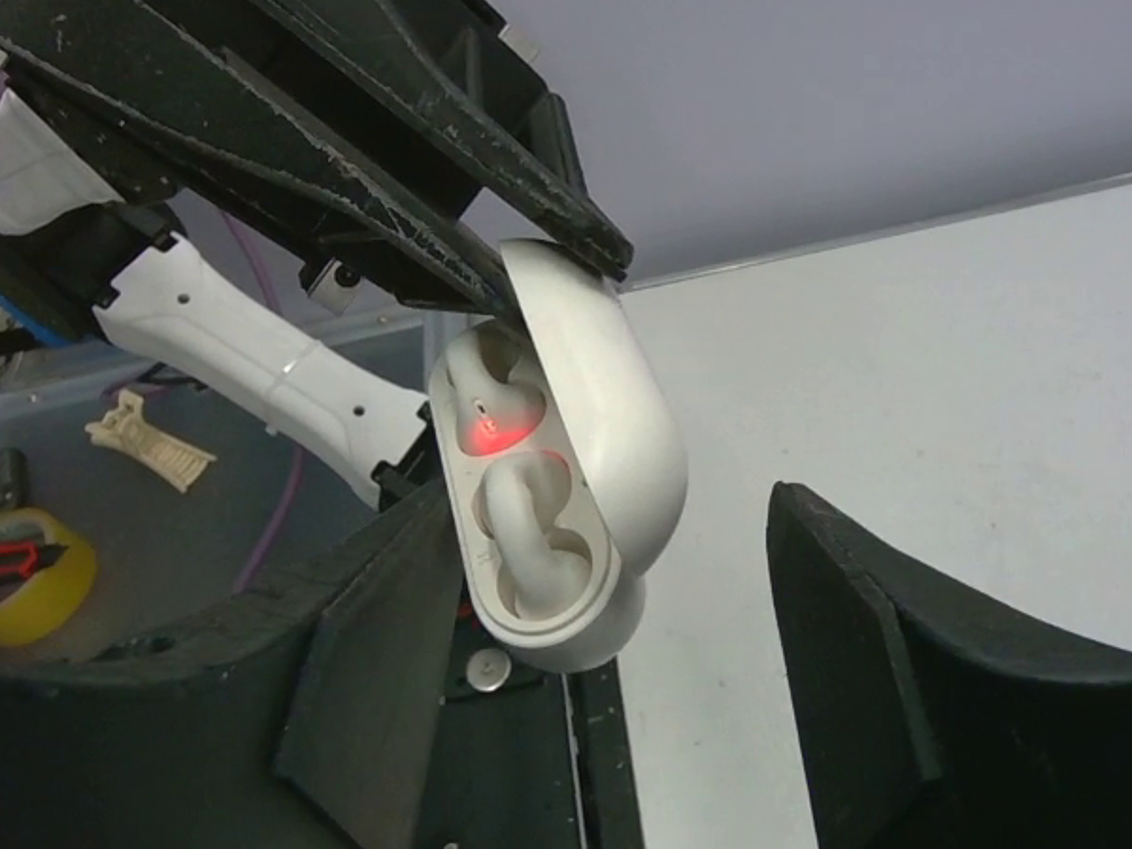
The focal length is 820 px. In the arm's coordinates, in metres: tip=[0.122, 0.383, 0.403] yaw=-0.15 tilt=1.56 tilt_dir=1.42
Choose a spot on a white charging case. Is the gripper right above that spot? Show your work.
White charging case: pixel (606, 429)
Where the gripper would land: (615, 500)
Offset right in the picture ≈ 0.006 m
Offset up in the picture ≈ -0.016 m, after correcting for the viewing angle (in raw pixels, the point is above the landing spot)
Picture right, in the arm's axes = (cos(yaw), sin(yaw)) = (cos(-0.15), sin(-0.15)) = (0.989, -0.149)
Picture up, in the arm's axes = (-sin(yaw), cos(yaw)) = (0.149, 0.989)
Move = offset right * picture right + offset up * picture up = 0.006 * (0.989, -0.149) + (-0.016) * (0.149, 0.989) = (0.004, -0.017) m
Goal = tip + move = (0.122, 0.383) + (0.004, -0.017) = (0.126, 0.366) m
Distance to move = sqrt(0.004^2 + (-0.017)^2) = 0.017 m
Lined up (within 0.02 m)? 0.017 < 0.02, so yes
